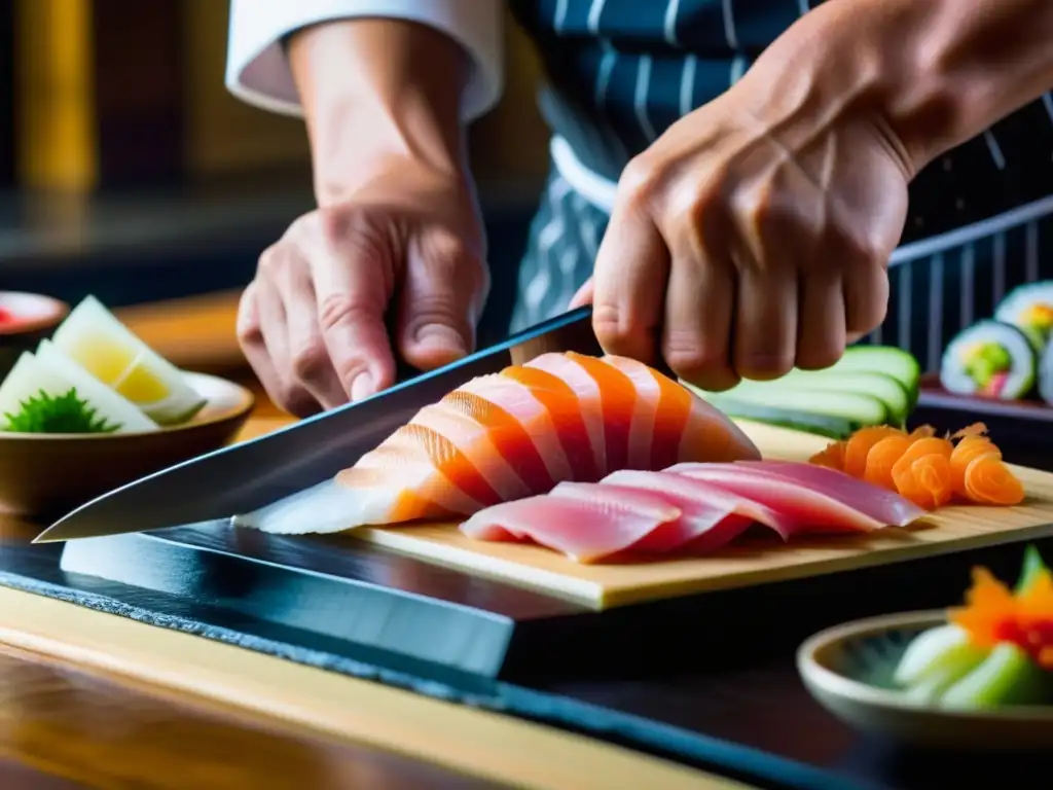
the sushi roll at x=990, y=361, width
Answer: 37 millimeters.
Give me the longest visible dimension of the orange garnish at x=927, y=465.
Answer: 67 millimeters.
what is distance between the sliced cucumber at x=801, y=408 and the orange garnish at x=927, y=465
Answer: 164 millimeters.
